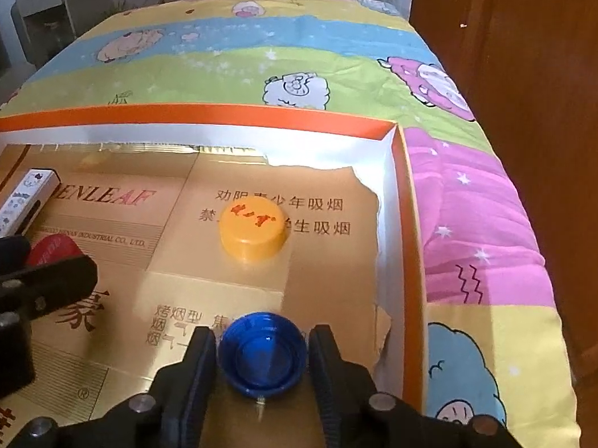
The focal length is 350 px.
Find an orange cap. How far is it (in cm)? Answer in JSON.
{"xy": [255, 226], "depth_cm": 15.2}
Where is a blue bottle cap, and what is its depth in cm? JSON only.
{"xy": [260, 353], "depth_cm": 11.6}
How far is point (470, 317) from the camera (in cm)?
13.7
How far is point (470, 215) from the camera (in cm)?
17.1
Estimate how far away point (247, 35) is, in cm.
33.1
